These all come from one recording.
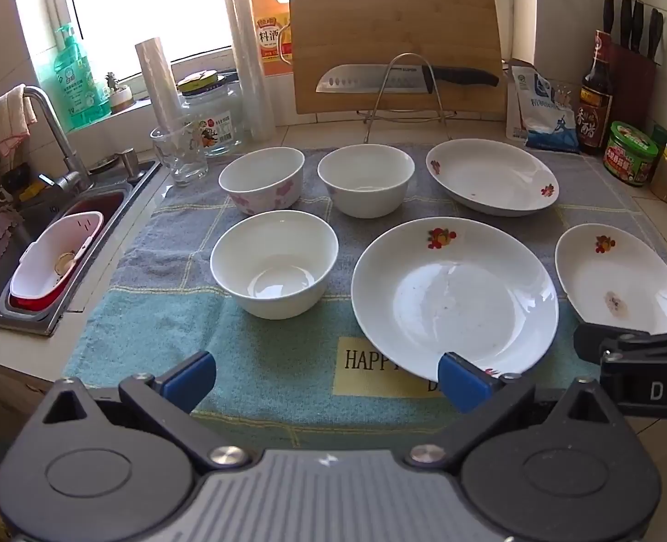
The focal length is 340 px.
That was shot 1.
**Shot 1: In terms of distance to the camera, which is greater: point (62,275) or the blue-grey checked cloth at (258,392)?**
point (62,275)

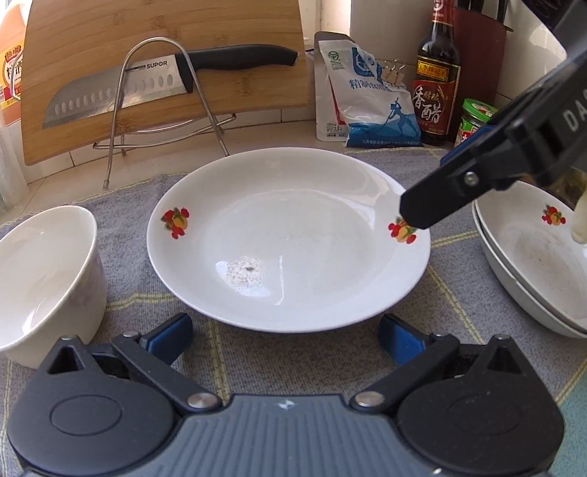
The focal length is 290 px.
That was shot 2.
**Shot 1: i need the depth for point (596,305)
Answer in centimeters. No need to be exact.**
27

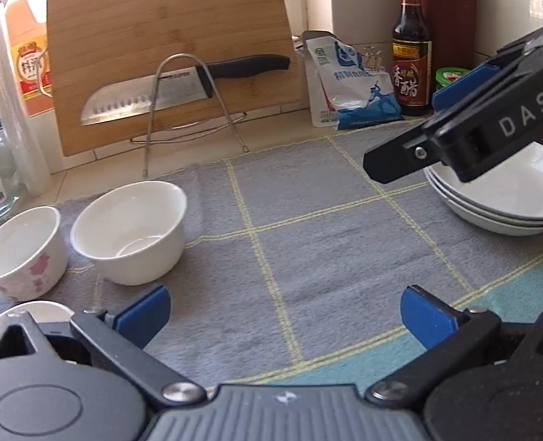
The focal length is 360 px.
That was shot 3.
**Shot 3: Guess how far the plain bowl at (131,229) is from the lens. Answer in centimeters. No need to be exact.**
34

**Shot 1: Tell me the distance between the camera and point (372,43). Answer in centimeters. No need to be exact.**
46

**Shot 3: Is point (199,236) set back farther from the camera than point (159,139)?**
No.

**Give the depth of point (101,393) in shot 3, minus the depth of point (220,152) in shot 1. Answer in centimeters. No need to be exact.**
-51

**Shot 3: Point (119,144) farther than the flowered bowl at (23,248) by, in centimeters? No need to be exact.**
21

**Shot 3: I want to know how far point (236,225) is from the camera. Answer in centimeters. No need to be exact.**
36

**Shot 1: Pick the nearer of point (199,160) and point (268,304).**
point (268,304)

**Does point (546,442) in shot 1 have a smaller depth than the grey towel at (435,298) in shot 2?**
Yes.

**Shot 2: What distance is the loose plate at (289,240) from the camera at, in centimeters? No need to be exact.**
20

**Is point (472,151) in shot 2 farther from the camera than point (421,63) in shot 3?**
No.

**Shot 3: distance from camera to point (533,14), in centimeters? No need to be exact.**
37

